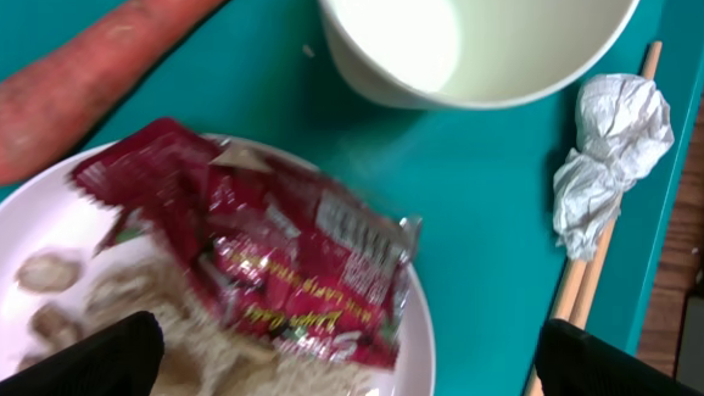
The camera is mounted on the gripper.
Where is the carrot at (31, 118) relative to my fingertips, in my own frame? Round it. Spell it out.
Eleven centimetres left / four centimetres up / six centimetres forward.
